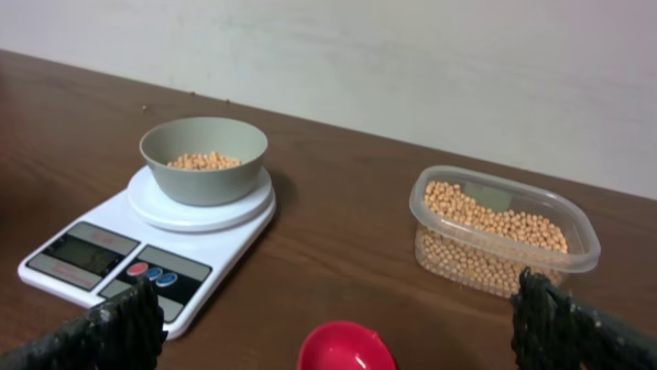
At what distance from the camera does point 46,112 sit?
0.568m

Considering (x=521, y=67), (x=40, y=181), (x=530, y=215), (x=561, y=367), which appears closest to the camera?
(x=561, y=367)

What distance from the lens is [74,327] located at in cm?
7.2

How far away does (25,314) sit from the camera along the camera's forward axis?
0.263m

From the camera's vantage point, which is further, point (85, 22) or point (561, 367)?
point (85, 22)

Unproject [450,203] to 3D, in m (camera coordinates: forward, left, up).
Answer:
(0.346, -0.119, -0.018)

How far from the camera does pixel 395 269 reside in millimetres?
340

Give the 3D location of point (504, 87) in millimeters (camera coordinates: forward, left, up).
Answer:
(540, -269, 148)

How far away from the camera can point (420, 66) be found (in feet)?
1.836

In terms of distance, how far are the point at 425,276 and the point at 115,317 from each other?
295 mm

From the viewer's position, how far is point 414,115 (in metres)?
0.599

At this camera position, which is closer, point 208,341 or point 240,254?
point 208,341

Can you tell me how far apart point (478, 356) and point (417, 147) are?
1.232 ft

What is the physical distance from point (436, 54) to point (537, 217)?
304 millimetres

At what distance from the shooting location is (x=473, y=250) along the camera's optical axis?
305 millimetres

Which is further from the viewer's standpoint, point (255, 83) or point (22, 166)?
point (255, 83)

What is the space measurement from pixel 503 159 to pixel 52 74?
2.894ft

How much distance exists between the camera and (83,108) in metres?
0.594

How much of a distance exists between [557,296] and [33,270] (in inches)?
13.74

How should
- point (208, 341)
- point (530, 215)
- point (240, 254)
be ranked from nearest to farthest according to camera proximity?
point (208, 341) < point (240, 254) < point (530, 215)

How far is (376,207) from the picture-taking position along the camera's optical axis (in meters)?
0.424

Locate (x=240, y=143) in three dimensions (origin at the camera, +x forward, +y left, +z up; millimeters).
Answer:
(395, 97, 45)

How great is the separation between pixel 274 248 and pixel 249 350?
0.110 m
